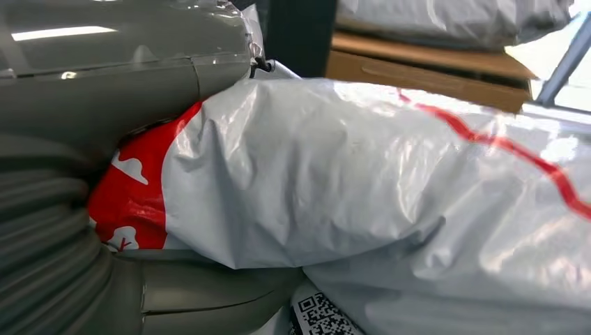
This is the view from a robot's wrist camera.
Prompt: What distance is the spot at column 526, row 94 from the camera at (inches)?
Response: around 9.7 inches

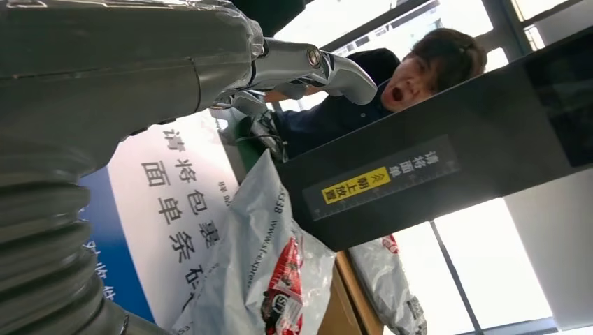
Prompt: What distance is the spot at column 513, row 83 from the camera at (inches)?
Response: around 13.5 inches

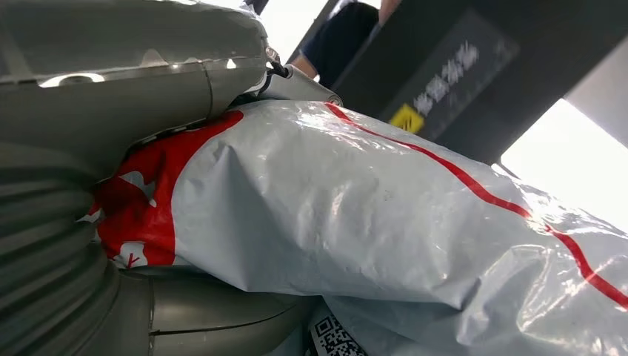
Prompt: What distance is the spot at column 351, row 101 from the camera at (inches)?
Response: around 10.6 inches

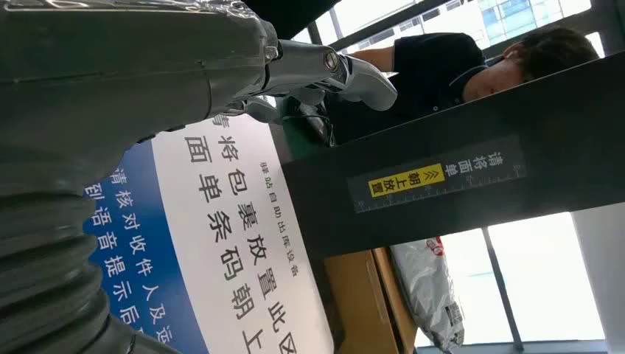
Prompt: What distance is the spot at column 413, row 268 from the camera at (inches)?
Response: around 19.8 inches

